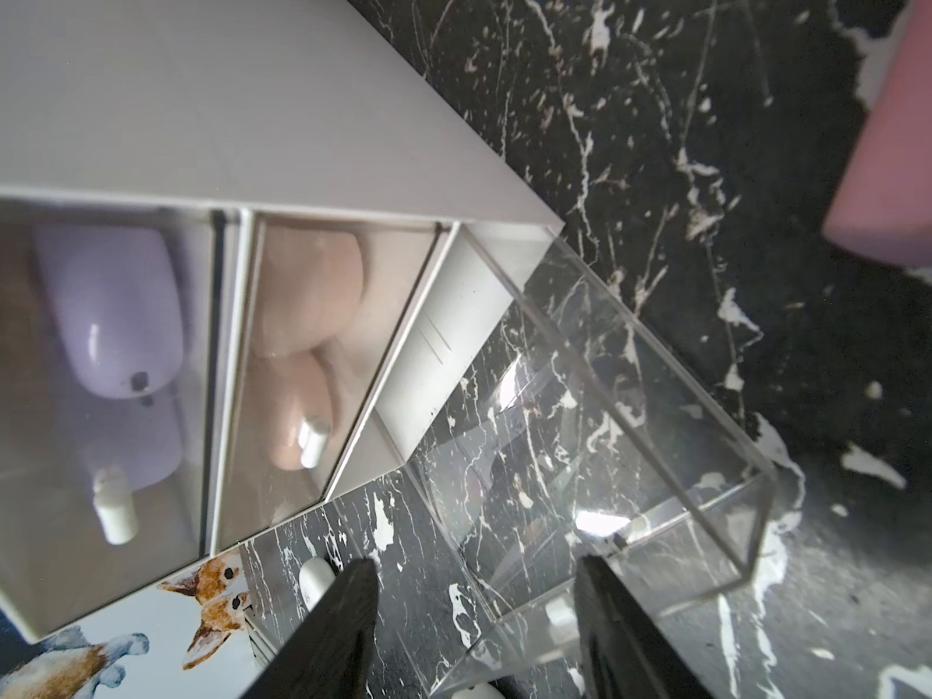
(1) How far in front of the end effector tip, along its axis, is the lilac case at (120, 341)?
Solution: About 0.3 inches along the axis.
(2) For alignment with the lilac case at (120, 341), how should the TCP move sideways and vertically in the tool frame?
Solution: Move 2.8 inches left and 2.2 inches up to align with the lilac case at (120, 341).
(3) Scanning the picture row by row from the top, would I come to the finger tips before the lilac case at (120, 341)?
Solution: No.
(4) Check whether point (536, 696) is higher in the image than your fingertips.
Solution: No.
